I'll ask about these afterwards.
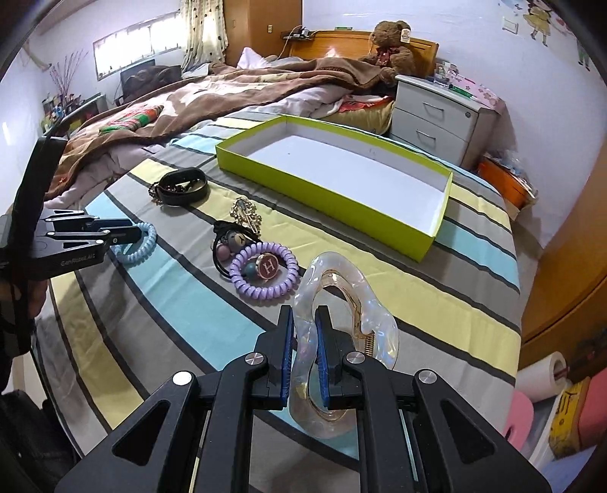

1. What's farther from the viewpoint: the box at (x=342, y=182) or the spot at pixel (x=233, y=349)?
box at (x=342, y=182)
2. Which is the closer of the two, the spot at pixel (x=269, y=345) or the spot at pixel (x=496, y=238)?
spot at pixel (x=269, y=345)
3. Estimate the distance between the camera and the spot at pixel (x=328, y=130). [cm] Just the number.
32
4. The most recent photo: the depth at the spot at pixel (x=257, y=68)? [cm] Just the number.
133
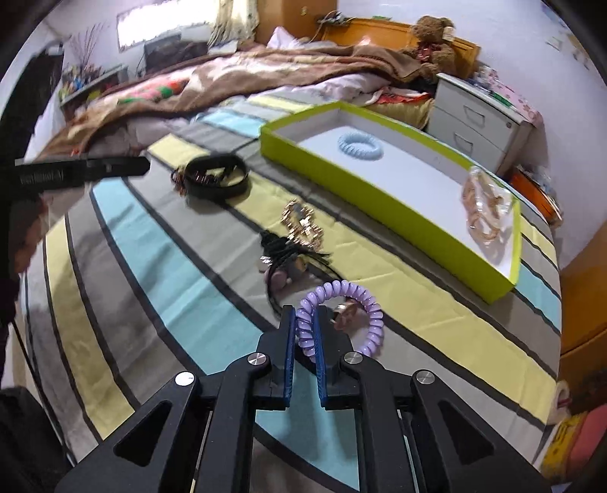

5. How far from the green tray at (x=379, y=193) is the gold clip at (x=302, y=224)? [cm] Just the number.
7
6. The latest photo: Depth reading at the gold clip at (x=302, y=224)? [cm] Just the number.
18
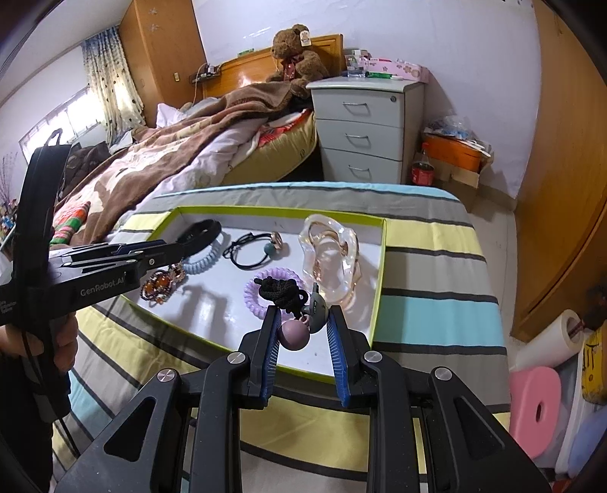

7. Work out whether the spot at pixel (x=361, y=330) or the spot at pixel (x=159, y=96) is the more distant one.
spot at pixel (x=159, y=96)
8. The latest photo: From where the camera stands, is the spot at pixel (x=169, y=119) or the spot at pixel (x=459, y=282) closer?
spot at pixel (x=459, y=282)
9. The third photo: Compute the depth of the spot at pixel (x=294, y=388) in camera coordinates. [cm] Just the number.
15
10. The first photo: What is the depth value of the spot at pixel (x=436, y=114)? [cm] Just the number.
72
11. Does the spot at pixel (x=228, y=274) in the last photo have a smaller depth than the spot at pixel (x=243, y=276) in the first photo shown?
no
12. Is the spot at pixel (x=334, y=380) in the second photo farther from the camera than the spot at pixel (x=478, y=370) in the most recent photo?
no
